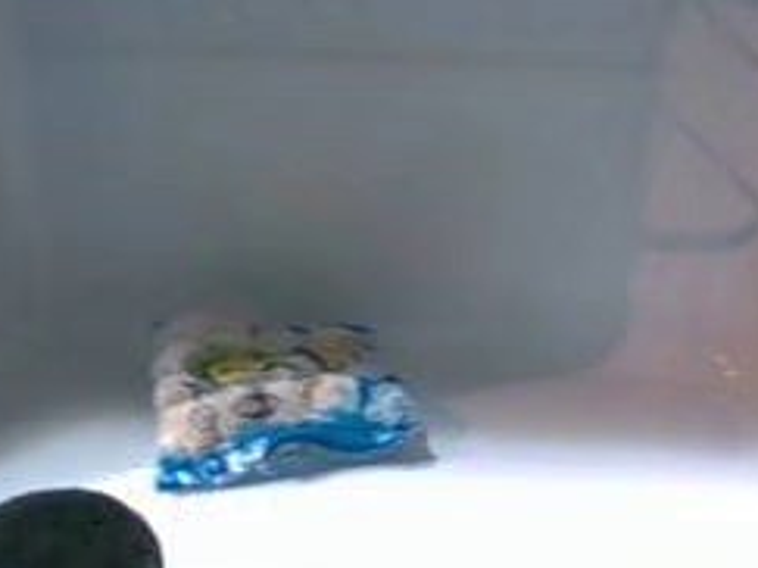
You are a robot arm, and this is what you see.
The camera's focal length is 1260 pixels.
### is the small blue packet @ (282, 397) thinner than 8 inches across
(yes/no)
Yes

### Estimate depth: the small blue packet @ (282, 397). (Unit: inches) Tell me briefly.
It's 19.7 inches away.

